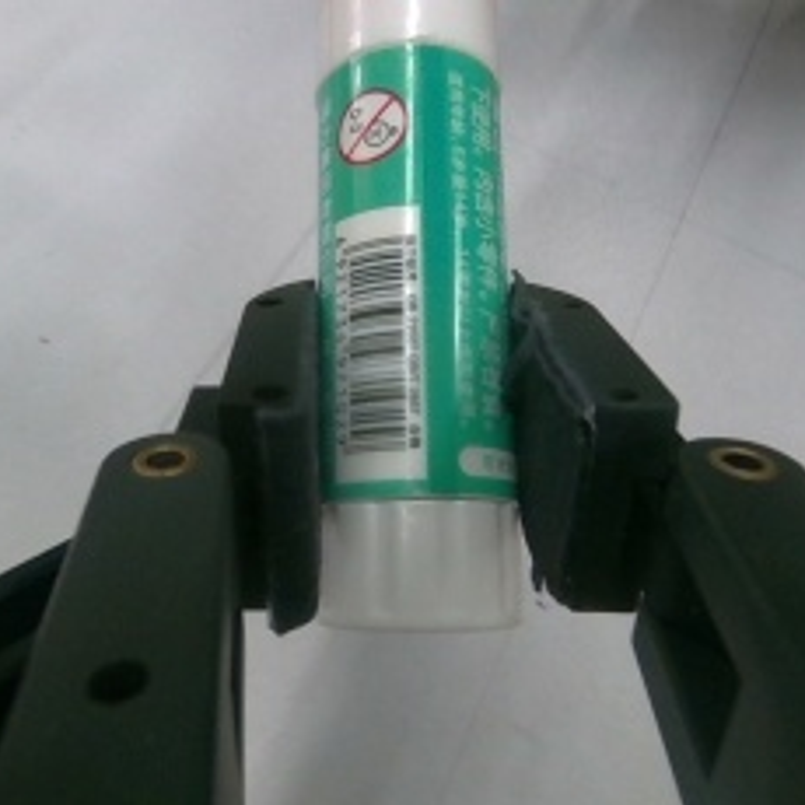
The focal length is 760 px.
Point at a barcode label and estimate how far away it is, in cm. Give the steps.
Location: (379, 271)
Endpoints: (379, 211), (379, 477)
Apparent size = 477 - 211 = 266 px
Physical size ≈ 3.6 cm
Depth = focal length · physical size / apparent size = 760 · 3.6 / 266 = 10.3 cm
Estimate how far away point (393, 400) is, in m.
0.097
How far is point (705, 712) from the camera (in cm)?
7.1
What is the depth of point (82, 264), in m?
0.194
